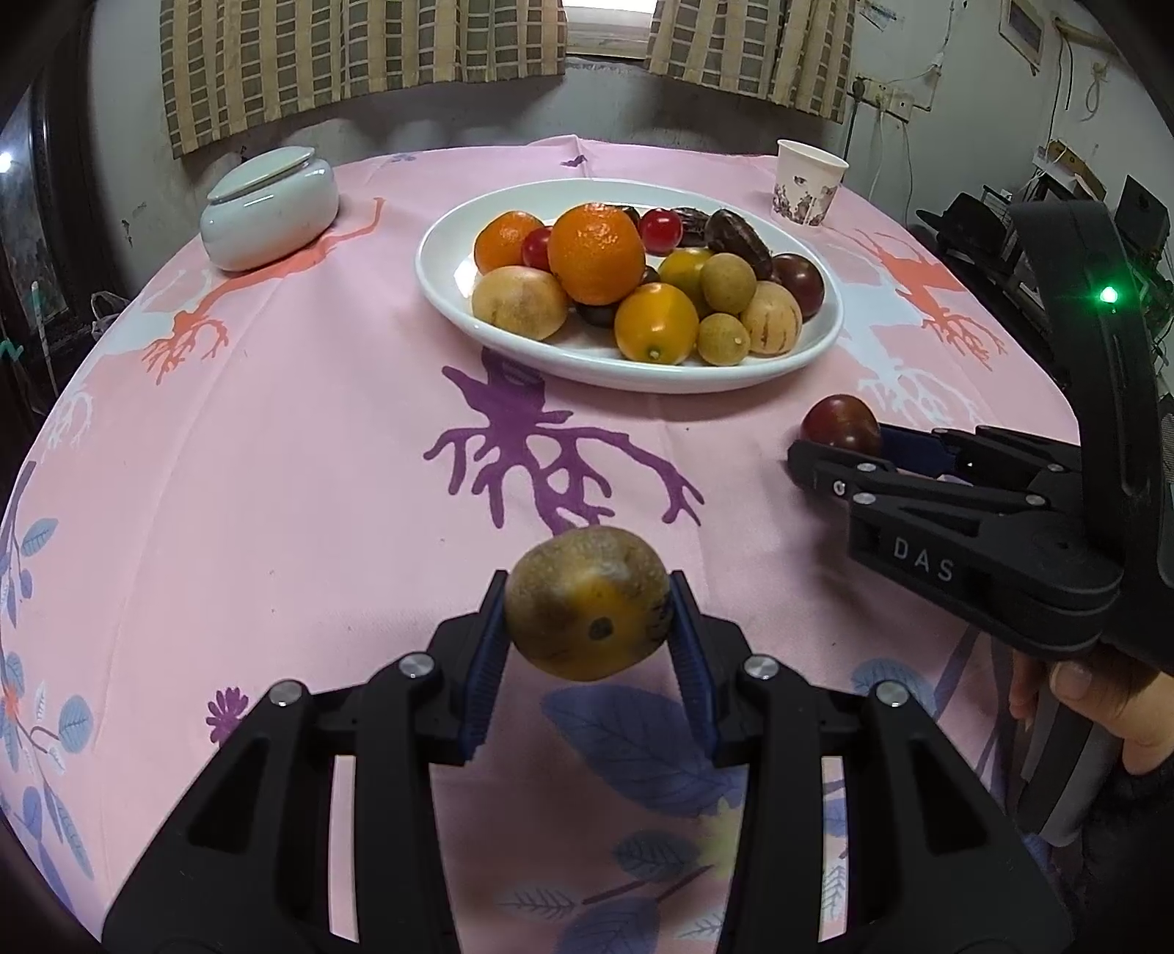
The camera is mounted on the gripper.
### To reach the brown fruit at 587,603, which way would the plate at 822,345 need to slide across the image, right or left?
Left.

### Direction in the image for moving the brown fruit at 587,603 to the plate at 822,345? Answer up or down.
Up.

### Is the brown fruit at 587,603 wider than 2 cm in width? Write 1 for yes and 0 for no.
1

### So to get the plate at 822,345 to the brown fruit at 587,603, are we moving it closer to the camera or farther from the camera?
Closer.

